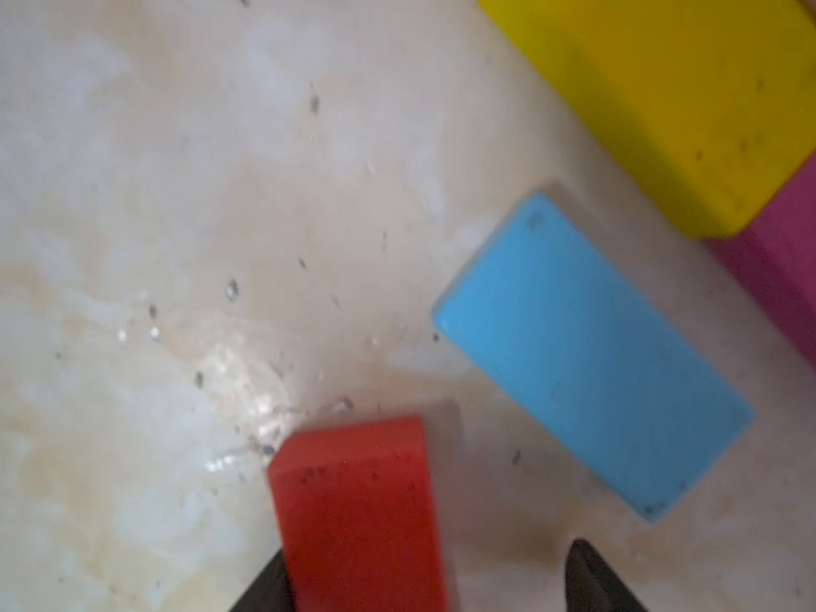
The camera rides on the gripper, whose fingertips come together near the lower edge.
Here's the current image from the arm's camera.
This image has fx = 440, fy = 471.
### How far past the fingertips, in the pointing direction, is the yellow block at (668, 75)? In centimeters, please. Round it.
2

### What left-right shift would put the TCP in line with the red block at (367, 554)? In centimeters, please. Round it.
1 left

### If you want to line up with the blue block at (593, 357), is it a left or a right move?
right

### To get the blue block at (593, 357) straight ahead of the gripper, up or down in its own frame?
up

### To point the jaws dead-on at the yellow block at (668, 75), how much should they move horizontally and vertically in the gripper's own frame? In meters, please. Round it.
0.04 right, 0.09 up

